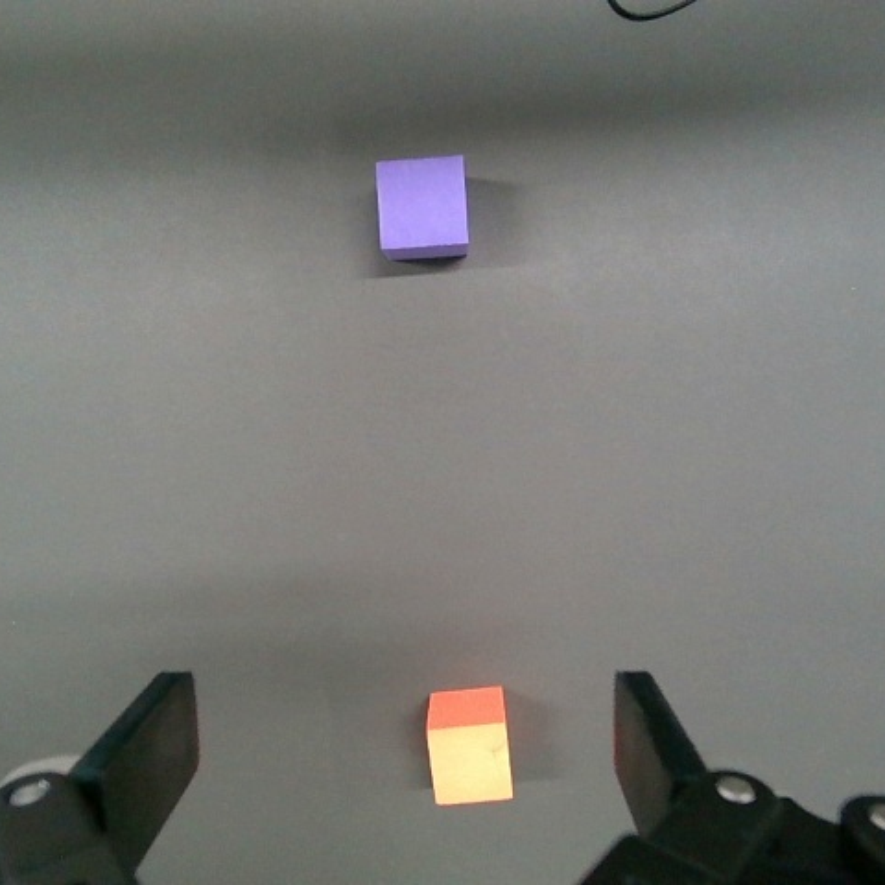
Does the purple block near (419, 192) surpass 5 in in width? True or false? False.
